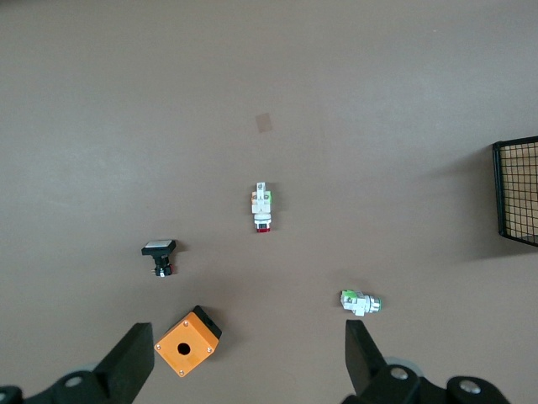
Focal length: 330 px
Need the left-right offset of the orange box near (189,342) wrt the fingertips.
4.9 in to the left.
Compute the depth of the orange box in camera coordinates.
20.8 in.
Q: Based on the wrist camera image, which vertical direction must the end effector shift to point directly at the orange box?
Down.
